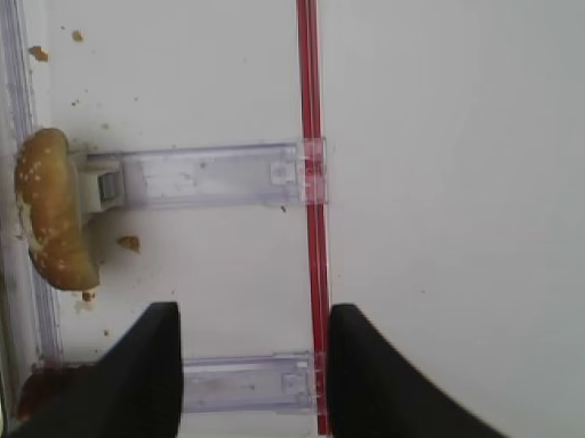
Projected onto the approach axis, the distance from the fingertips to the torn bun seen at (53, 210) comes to 12.9 cm.
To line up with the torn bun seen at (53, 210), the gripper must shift left.
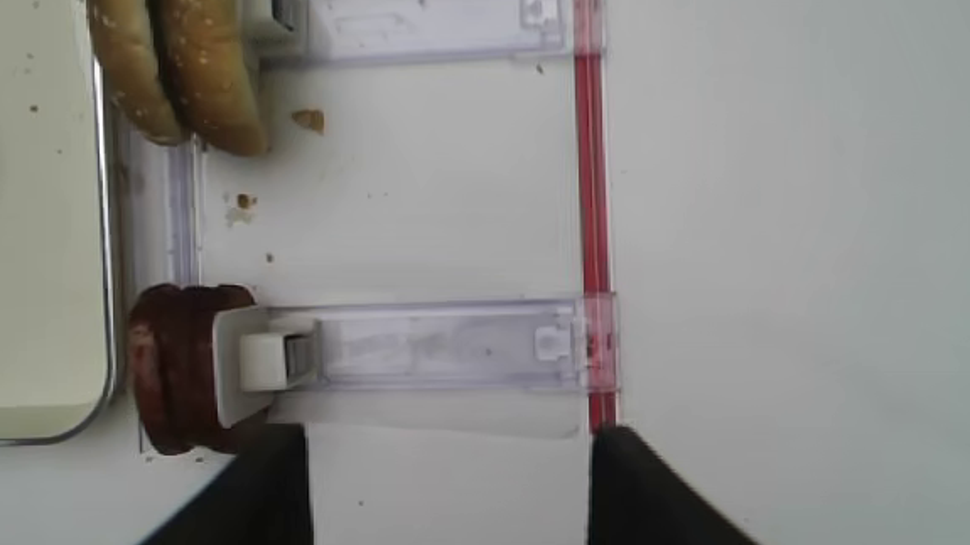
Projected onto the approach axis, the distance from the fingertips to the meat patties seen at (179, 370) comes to 14.5 cm.
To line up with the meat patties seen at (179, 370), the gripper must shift left.
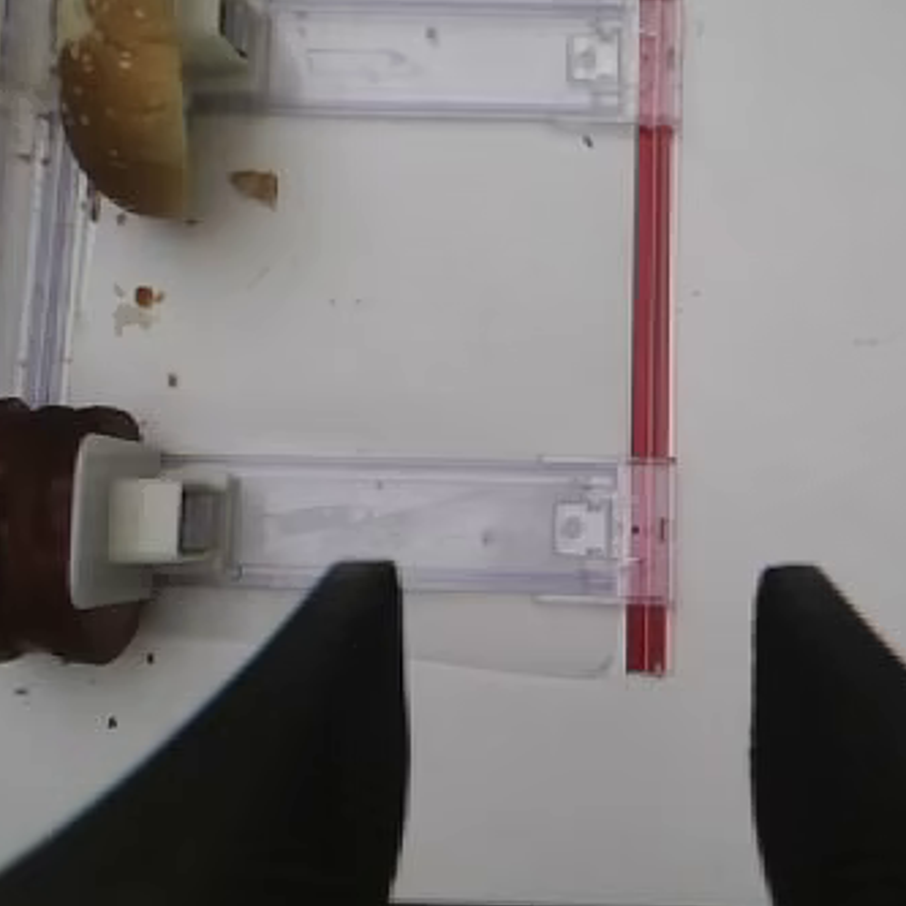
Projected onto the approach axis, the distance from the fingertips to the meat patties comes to 16.1 cm.
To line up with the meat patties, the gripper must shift left.
